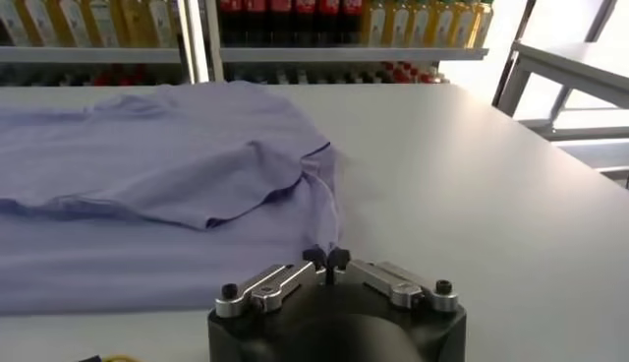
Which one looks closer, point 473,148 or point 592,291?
point 592,291

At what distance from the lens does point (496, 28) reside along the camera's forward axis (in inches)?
62.87

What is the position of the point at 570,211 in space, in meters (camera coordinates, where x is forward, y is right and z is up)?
(0.274, 0.217, -0.025)

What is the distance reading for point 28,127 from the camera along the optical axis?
1.096 ft

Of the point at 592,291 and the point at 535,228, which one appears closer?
the point at 592,291

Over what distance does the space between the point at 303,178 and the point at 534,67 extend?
88.2cm

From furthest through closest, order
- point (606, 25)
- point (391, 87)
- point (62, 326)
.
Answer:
point (606, 25) > point (391, 87) > point (62, 326)

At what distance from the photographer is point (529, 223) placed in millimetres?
258

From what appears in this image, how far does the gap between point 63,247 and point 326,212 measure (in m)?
0.18

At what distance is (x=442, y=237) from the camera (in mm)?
241

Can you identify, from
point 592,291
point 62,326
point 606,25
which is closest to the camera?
point 62,326

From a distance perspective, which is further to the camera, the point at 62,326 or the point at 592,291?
the point at 592,291

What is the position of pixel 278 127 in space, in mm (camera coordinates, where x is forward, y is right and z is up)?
(363, -44, 62)

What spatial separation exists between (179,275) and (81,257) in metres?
0.06

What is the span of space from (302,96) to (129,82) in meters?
0.82

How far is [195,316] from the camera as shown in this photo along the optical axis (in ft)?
0.65

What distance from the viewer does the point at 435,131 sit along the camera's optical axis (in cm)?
38.8

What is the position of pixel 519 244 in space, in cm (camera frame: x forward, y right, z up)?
(23.8, 15.0, -4.6)

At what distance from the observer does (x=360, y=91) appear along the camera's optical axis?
19.24 inches

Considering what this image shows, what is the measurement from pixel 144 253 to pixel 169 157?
11.4 centimetres

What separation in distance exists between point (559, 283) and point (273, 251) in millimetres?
197

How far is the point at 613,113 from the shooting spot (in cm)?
212.2

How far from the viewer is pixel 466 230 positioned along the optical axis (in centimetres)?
24.8
